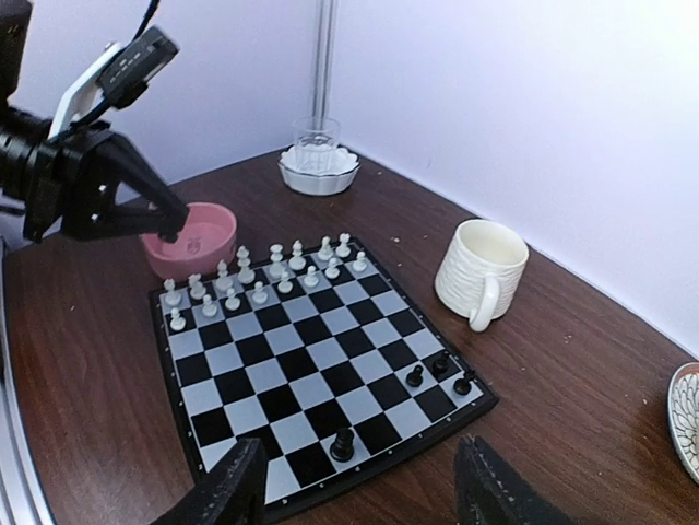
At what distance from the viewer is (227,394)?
302 millimetres

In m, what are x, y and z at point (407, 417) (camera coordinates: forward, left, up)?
(0.305, -0.047, -0.139)

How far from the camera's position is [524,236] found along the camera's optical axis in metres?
0.601

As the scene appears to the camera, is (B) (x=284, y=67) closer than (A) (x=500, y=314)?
No

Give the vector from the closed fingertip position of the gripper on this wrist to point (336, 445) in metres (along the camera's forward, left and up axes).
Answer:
(0.168, 0.015, -0.088)

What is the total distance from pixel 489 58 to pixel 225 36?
0.472 m

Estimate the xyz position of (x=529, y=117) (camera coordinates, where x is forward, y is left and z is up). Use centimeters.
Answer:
(51.2, -27.5, 22.3)

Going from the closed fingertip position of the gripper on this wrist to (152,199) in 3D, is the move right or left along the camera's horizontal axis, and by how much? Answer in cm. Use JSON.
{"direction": "left", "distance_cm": 13.5}

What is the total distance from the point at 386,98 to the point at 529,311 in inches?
19.37

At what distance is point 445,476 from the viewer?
0.909ft

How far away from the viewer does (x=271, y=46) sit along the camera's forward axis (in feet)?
2.162

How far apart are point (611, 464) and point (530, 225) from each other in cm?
40.8

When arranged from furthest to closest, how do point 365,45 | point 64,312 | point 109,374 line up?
point 365,45
point 64,312
point 109,374

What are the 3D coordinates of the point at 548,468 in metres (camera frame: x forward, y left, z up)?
(0.281, -0.185, -0.200)

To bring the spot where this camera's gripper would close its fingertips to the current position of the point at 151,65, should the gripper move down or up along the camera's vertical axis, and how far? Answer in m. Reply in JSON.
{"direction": "up", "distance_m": 0.168}

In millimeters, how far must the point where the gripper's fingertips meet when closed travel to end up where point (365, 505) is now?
216

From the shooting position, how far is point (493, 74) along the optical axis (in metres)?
0.525

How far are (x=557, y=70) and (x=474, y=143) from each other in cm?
19.9

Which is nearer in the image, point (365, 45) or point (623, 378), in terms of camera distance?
point (623, 378)

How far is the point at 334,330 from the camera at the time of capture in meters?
0.375

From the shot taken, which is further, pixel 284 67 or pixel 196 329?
pixel 284 67

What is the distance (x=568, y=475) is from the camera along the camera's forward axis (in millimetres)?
274

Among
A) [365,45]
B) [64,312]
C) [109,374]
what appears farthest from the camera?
[365,45]

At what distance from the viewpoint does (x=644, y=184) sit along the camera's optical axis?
0.415 metres

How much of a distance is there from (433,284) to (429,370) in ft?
0.480

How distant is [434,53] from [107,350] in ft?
2.186

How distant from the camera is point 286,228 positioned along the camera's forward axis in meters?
0.530
